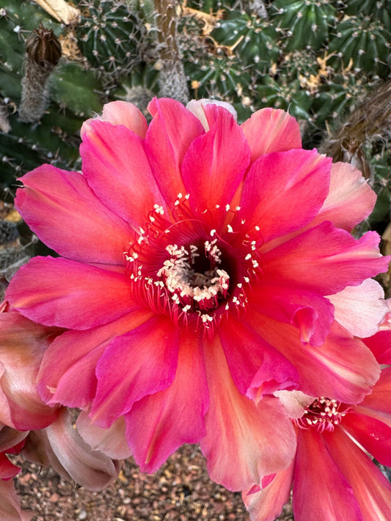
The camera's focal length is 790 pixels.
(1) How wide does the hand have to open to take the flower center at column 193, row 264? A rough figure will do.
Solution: 0.04m
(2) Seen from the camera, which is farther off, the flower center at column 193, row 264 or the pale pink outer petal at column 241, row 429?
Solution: the flower center
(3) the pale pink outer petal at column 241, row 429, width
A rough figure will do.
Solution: 0.03m
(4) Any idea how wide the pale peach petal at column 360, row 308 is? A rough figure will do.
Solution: 0.02m
